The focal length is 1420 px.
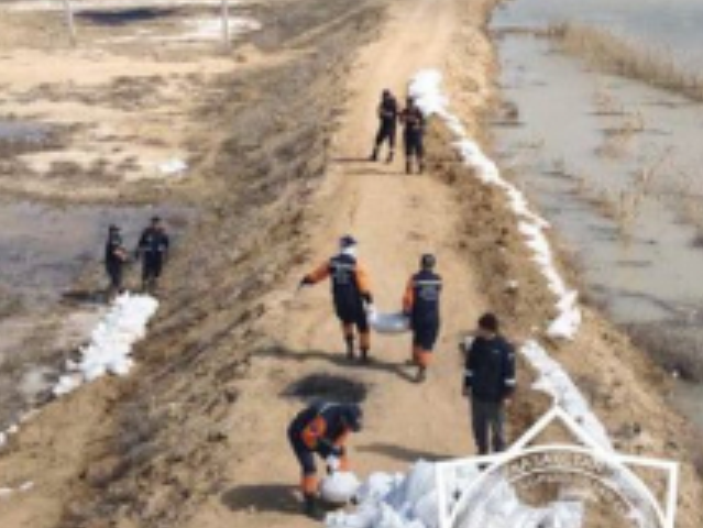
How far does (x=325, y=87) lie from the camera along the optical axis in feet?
101

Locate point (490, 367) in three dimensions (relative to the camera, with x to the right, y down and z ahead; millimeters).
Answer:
(877, 656, 8944)

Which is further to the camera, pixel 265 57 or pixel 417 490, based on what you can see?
pixel 265 57

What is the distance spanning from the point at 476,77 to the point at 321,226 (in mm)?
17425

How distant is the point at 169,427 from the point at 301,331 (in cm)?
181

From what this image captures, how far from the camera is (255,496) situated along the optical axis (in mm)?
9363

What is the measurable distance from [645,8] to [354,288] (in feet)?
161

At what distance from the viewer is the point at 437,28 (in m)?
42.2

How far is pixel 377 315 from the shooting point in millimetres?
13435

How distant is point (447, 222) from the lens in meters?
17.6

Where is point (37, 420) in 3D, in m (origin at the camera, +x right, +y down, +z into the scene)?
(-2.63, 1.34, 12.34)

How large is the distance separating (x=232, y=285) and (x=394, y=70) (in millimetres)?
16657

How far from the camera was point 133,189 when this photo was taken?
74.1ft

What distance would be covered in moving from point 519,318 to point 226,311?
302cm

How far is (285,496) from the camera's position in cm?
933

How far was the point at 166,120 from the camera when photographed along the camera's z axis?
1162 inches

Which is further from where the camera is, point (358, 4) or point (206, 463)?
point (358, 4)

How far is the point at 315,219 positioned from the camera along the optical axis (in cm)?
1739

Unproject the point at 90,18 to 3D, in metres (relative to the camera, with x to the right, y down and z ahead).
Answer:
(-8.42, -7.98, 48.78)

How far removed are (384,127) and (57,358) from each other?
7.86 metres

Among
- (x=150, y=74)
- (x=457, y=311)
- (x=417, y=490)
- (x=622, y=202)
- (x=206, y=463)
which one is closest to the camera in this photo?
(x=417, y=490)

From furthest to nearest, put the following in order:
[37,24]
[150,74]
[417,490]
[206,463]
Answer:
[37,24] > [150,74] > [206,463] > [417,490]
